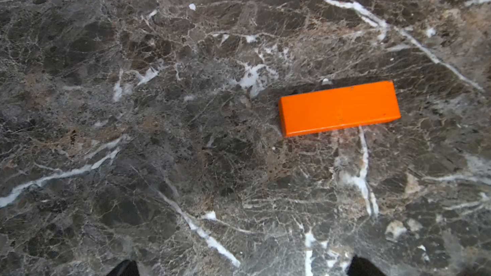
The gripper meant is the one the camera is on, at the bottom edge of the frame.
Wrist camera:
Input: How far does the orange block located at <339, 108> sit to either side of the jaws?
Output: Right by 7.6cm.
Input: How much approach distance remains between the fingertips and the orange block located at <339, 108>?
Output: Approximately 10.5cm.
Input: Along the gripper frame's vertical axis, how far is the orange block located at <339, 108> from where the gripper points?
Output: Up by 2.9cm.
